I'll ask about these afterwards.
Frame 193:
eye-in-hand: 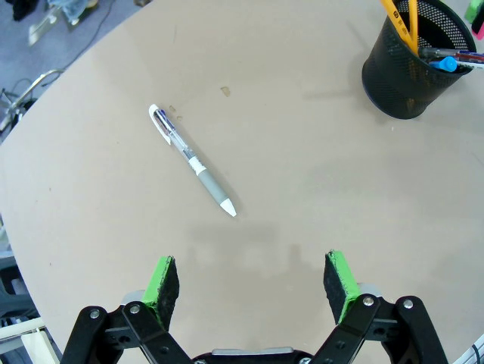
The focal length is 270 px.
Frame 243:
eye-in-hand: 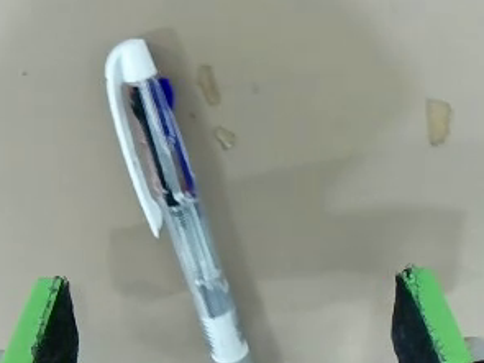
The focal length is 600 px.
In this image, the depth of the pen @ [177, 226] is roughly 15 cm.
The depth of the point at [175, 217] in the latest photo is 14 cm.
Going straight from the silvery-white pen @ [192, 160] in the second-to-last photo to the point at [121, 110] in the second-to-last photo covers 11 cm.
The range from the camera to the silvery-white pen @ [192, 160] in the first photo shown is 25 cm.
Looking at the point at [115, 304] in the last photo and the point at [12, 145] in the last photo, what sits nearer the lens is the point at [12, 145] in the last photo.
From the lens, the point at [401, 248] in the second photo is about 16 cm away.
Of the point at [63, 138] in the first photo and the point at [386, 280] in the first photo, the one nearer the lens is the point at [386, 280] in the first photo.
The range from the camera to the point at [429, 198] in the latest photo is 15 cm.
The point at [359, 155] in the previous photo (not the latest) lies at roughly 24 cm from the camera.
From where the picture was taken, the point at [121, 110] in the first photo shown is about 28 cm away.
